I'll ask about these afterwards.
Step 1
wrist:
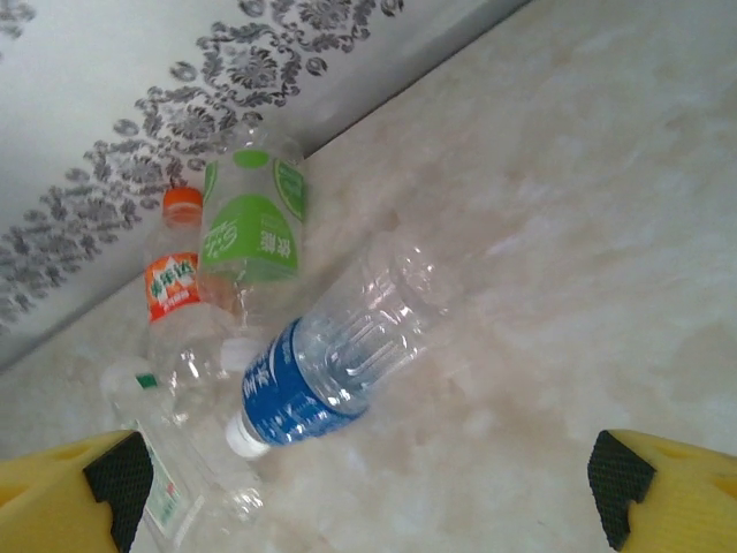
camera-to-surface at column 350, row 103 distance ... 32.4 cm
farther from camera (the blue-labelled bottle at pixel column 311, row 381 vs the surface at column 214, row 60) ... the surface at column 214, row 60
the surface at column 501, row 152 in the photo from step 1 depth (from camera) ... 25.6 cm
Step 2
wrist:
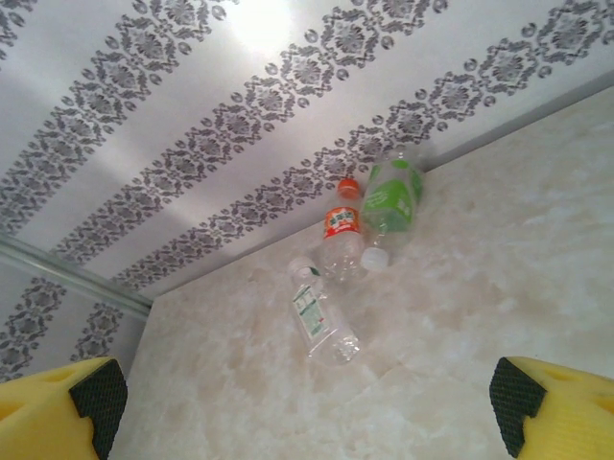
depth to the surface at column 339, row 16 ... 38.3 cm
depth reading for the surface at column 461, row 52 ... 40.2 cm
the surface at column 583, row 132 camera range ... 39.0 cm
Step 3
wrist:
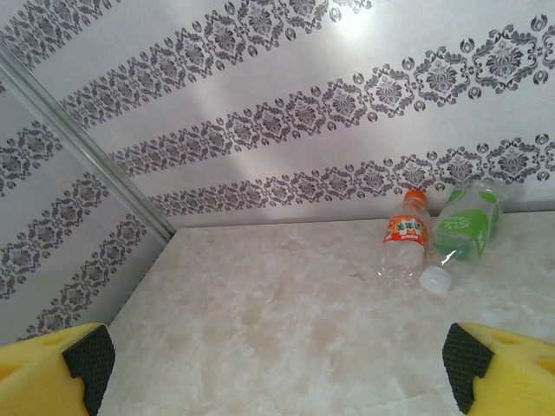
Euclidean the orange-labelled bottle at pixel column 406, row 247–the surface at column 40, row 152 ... 70.2 cm
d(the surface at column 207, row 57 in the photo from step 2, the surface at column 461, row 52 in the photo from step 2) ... 28.0 cm
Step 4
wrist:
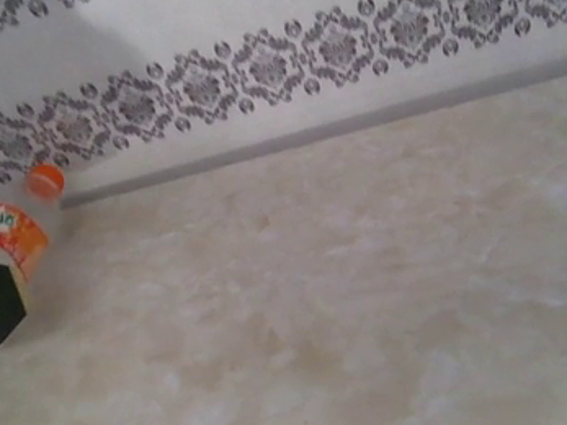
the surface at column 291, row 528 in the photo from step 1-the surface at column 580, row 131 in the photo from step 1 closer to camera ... the surface at column 580, row 131 in the photo from step 1
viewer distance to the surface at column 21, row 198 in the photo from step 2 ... 64.5 cm
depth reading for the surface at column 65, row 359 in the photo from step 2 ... 76.1 cm
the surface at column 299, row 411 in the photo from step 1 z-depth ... 22.4 cm
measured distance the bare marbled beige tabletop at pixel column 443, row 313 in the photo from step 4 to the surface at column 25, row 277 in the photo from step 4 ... 30.4 cm
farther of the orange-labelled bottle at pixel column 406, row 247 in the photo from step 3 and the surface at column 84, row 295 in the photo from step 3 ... the surface at column 84, row 295 in the photo from step 3
